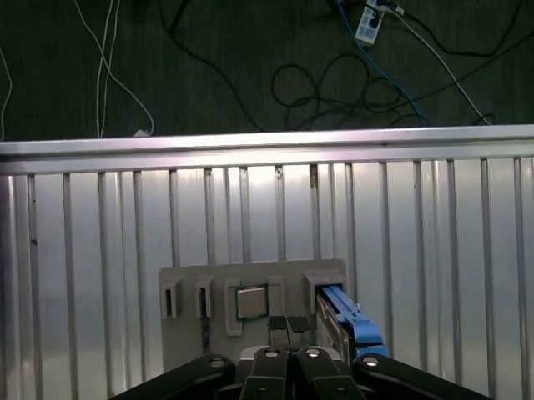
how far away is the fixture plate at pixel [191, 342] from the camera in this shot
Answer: 14.3 inches
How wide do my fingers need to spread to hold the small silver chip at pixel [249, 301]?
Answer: 1.3 inches
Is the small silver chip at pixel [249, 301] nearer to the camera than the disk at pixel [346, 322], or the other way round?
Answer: The disk
